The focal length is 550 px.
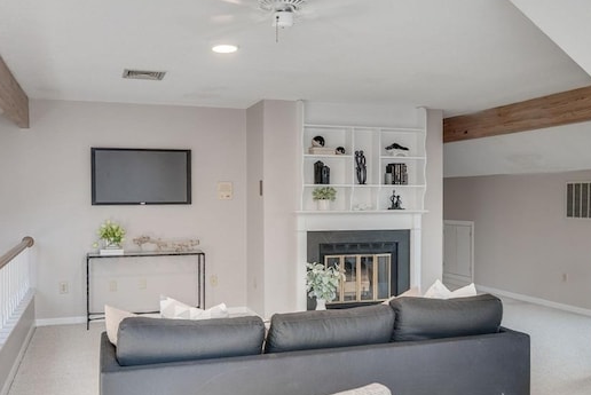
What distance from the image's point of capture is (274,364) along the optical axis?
2.47m

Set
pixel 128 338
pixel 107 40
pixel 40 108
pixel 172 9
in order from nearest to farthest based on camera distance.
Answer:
pixel 128 338 < pixel 172 9 < pixel 107 40 < pixel 40 108

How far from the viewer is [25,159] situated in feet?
18.2

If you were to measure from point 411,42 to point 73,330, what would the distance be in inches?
165

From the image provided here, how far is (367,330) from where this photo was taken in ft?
8.98

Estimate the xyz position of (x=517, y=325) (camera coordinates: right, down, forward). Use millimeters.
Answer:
(2309, 1340, 5807)

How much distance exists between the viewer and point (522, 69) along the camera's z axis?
14.5 feet

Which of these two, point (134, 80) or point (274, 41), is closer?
point (274, 41)

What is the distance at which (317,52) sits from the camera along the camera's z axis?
12.7 feet

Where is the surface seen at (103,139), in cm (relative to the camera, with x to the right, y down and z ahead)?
(-204, -62, 578)

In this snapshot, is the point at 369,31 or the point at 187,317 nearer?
the point at 187,317

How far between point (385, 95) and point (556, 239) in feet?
9.60

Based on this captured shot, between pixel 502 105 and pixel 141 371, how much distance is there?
506 cm

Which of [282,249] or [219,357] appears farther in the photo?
[282,249]

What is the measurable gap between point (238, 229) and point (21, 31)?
3.43 meters

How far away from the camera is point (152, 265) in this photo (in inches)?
235

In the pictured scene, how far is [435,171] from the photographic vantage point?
21.2 feet

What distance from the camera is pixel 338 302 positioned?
5940mm

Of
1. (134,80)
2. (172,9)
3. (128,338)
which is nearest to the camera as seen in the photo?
(128,338)

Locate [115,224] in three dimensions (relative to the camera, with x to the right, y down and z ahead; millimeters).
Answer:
(-1907, 291, 5740)

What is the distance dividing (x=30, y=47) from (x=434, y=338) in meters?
3.17

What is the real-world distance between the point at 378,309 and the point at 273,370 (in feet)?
2.18

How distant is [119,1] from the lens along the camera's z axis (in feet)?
9.35
